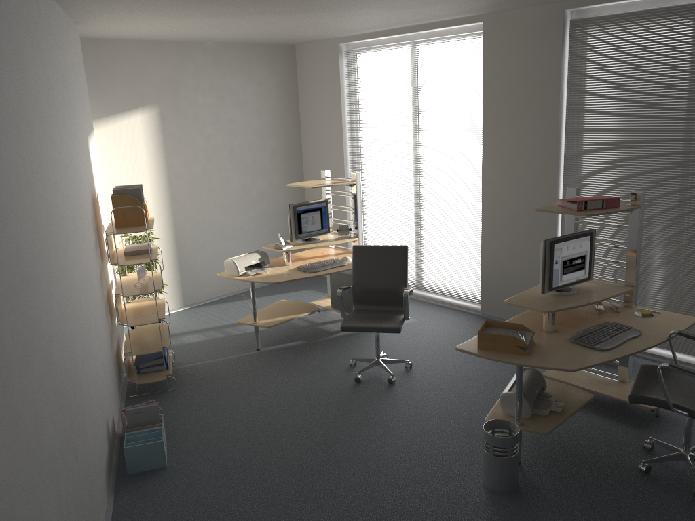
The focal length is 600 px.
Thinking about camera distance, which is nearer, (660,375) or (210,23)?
(660,375)

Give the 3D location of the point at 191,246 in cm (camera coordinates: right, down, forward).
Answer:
(-182, -16, 704)

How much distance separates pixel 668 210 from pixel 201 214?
4.84 meters

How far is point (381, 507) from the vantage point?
11.3ft

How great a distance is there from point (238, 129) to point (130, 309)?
2941mm

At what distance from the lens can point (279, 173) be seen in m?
7.75

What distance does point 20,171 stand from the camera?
2.46 meters

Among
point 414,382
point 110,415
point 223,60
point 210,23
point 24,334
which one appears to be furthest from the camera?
point 223,60

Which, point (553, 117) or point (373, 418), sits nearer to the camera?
point (373, 418)

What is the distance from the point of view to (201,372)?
5353mm

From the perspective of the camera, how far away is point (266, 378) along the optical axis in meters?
5.17

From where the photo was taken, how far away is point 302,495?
3593 millimetres

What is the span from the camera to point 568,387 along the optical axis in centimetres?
415

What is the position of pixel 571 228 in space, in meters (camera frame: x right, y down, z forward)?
(1.69, -0.24, 4.54)

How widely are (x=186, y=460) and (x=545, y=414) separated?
235cm

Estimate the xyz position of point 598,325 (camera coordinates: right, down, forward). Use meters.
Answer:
(1.65, 0.43, 3.96)

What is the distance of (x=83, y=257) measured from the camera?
12.6ft

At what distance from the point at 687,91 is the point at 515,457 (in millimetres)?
3137

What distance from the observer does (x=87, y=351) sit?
354 cm

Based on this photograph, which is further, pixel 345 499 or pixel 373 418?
pixel 373 418

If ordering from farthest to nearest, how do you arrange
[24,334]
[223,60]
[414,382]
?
[223,60], [414,382], [24,334]

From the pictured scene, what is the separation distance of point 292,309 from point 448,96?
270 cm

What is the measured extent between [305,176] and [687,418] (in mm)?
5549
